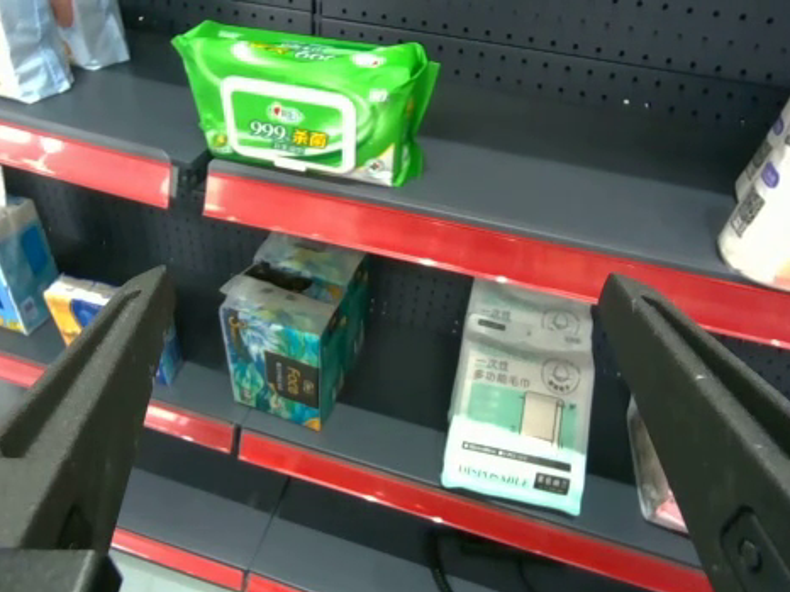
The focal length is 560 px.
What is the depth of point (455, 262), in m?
0.452
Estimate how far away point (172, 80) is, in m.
0.597
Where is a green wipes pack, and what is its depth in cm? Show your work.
Position in the image: (304, 99)
Opposite edges: (192, 92), (423, 117)
Size in the image = √((423 − 192)² + (117 − 92)²) = 232 px
Real size ≈ 18.9 cm
Distance from the camera = focal length × real size / size in the image = 560 × 18.9 / 232 = 45.6 cm
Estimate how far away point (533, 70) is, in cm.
62.3
